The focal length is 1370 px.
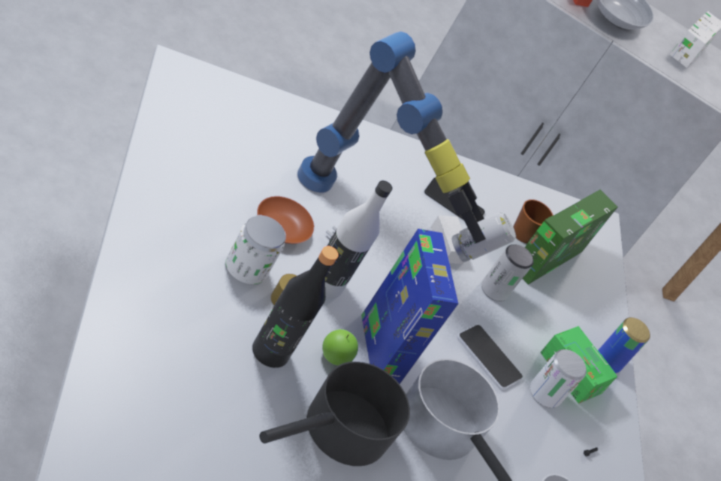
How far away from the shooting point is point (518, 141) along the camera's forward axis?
4.199 m

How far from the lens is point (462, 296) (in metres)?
2.906

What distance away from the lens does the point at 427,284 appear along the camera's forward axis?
98.05 inches

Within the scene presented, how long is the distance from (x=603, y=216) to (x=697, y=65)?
3.822ft

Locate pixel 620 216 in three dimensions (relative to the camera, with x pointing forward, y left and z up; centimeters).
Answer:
(420.5, -80.0, 7.5)

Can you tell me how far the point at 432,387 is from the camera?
2695 mm

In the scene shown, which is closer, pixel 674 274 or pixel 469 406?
pixel 469 406

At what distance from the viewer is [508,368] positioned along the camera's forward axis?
280.9cm

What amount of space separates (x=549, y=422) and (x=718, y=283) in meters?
2.164

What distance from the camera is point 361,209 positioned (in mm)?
2607

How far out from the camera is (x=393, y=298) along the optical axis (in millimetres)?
2621

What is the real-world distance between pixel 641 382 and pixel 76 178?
1830 mm

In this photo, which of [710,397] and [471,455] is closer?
[471,455]

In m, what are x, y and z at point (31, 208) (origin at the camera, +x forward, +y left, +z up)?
(3.730, 0.898, 0.087)

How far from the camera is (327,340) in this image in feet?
8.556

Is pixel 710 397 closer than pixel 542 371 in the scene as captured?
No

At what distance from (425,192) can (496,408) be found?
638 millimetres
